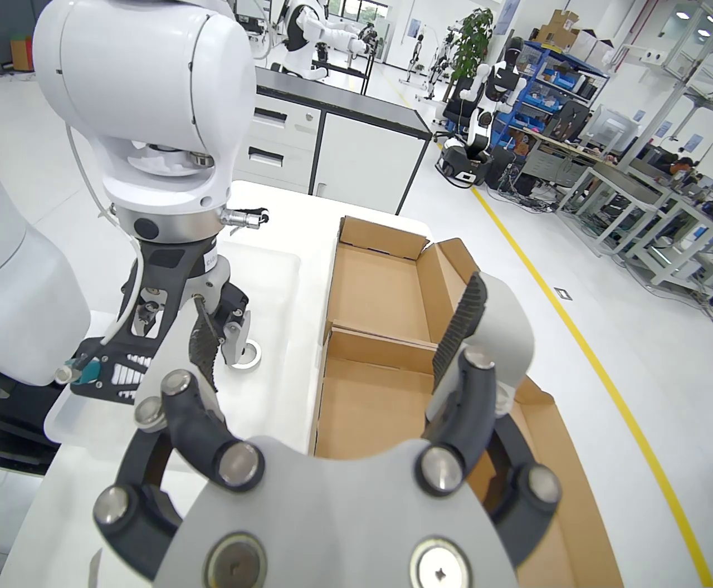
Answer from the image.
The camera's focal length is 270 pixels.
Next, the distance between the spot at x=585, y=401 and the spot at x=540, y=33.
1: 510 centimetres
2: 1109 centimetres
1
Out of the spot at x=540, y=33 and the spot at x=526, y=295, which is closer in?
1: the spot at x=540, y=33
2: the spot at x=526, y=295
2
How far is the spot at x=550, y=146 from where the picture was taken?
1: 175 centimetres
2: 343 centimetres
2
